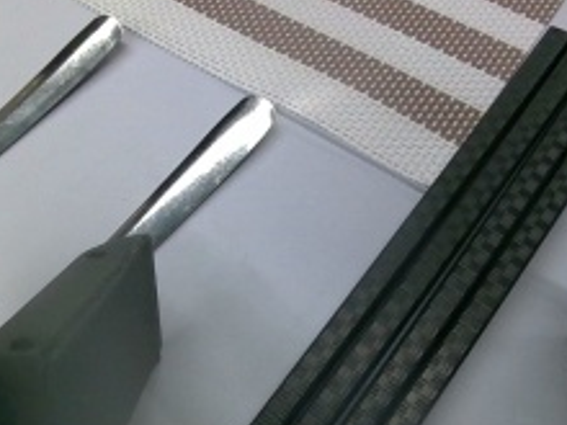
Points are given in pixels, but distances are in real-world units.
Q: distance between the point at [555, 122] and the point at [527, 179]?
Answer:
Approx. 1.7 centimetres.
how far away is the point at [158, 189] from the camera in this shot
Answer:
Approx. 12.1 centimetres.
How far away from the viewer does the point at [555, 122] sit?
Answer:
Approx. 11.7 centimetres.
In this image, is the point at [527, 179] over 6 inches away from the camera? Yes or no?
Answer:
No.
